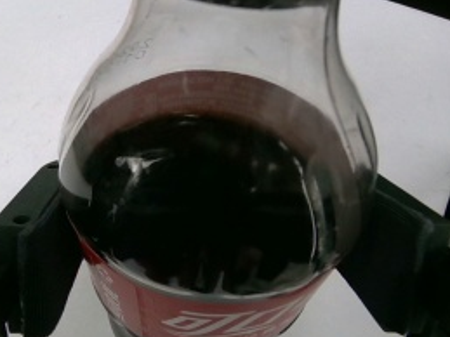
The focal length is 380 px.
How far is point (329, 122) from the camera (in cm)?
6.8
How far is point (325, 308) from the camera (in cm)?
19.7
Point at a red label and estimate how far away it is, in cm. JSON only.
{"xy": [191, 325], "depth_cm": 8.0}
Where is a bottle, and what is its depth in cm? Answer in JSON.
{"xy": [218, 146], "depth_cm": 6.4}
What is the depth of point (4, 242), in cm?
7.4
